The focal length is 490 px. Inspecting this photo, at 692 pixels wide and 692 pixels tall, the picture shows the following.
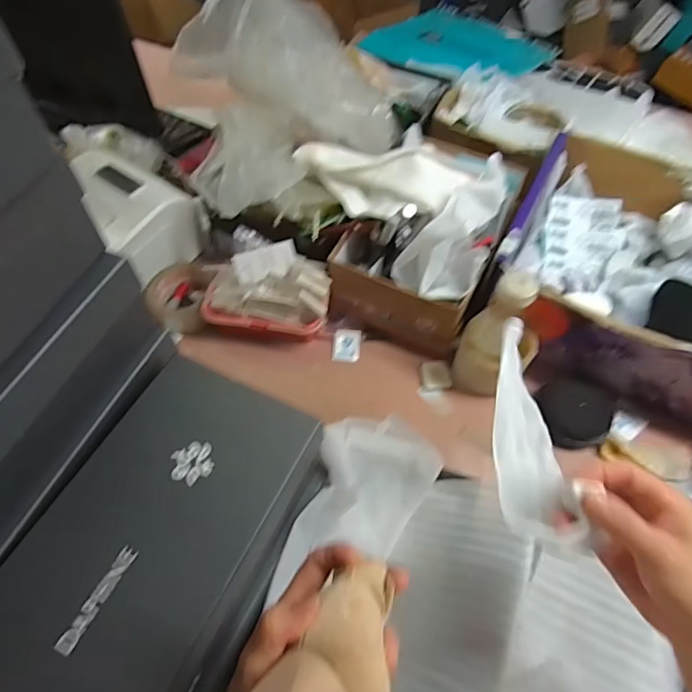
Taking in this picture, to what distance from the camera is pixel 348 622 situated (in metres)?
0.277

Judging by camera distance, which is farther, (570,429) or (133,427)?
(570,429)

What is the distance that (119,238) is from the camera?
0.638 metres

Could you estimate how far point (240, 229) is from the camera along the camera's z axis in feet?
2.092

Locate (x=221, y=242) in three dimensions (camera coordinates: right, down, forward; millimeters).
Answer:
(-201, -166, 786)

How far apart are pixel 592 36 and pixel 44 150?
245.3 cm

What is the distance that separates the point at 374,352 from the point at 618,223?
41.9cm

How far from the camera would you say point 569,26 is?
7.027ft

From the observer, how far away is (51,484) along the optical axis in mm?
403

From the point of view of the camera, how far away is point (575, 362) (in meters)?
0.638

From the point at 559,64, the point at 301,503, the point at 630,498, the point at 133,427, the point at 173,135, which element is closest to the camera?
the point at 630,498

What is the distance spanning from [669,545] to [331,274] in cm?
47.5

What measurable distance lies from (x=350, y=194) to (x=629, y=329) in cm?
38.6

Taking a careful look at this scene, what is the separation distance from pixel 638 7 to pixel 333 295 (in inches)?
95.22

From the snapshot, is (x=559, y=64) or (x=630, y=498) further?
(x=559, y=64)

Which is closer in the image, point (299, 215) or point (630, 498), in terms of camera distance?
point (630, 498)

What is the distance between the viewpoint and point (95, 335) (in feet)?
1.323

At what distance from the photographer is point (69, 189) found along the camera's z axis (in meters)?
0.350

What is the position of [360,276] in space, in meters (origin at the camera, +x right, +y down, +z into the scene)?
(0.019, -0.093, 0.654)

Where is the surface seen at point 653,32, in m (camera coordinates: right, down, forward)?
(1.323, -1.351, 2.105)

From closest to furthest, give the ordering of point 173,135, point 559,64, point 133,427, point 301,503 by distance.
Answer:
point 133,427
point 301,503
point 173,135
point 559,64

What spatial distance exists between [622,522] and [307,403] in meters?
0.441

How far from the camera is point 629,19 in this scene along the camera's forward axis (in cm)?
214.3
